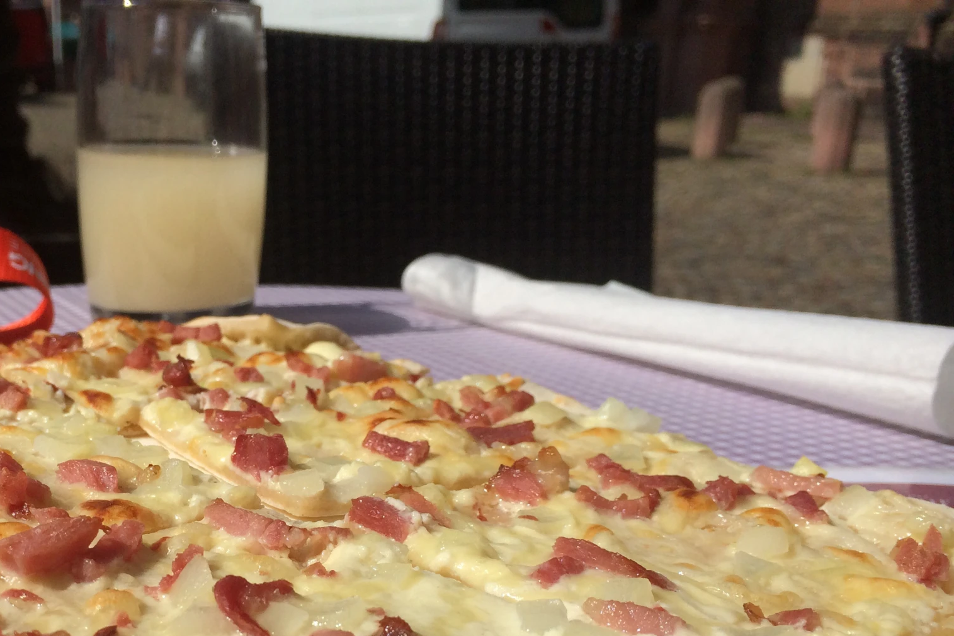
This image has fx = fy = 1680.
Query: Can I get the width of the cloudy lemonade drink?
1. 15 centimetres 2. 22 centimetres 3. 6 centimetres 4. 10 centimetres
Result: 3
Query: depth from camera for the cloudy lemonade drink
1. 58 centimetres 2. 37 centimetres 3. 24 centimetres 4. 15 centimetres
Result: 1
